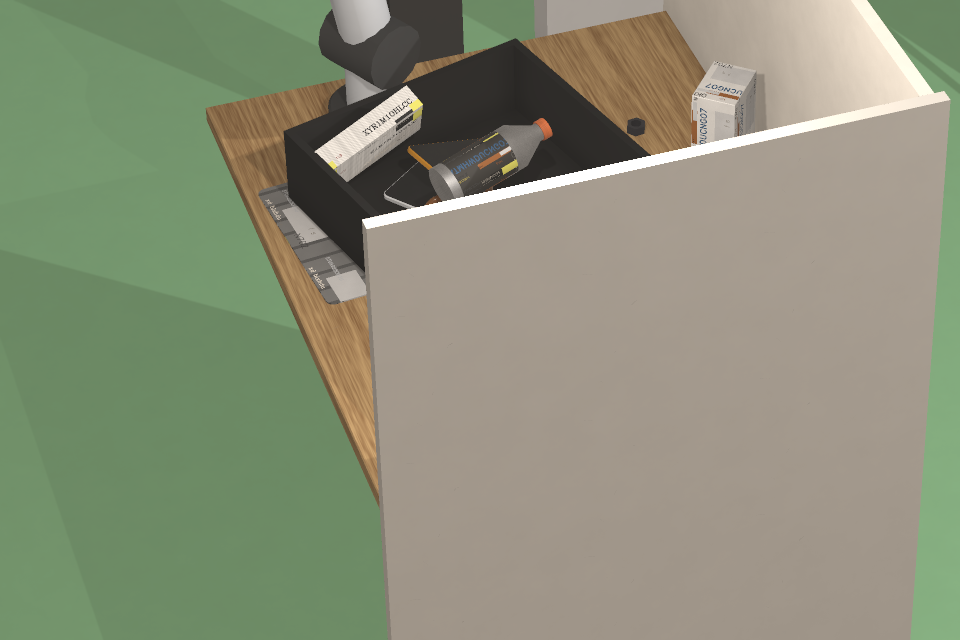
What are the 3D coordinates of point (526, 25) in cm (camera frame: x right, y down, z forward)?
(9.3, -58.7, 695.2)

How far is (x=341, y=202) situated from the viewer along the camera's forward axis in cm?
493.1

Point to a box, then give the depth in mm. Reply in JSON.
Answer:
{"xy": [373, 134], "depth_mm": 4989}

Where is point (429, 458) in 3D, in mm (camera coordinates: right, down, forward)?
(-65, 179, 4506)

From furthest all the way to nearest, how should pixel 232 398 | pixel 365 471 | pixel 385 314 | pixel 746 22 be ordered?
pixel 232 398 → pixel 746 22 → pixel 365 471 → pixel 385 314

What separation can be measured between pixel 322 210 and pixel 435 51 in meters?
1.54

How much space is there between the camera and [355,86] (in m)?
5.15

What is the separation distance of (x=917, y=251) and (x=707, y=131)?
20.93 inches

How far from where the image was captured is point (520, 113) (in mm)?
5228

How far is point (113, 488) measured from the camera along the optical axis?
233.93 inches

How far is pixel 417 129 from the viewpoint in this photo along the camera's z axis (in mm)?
5085

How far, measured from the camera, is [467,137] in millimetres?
5186

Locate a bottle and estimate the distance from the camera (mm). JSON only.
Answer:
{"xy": [488, 160], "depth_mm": 4905}

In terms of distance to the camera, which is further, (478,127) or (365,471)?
(478,127)

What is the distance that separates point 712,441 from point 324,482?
1417 millimetres

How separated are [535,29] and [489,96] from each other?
5.651ft

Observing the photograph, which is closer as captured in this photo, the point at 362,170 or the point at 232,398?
the point at 362,170

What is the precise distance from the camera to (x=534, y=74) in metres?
5.14

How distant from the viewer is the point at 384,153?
5.07 metres
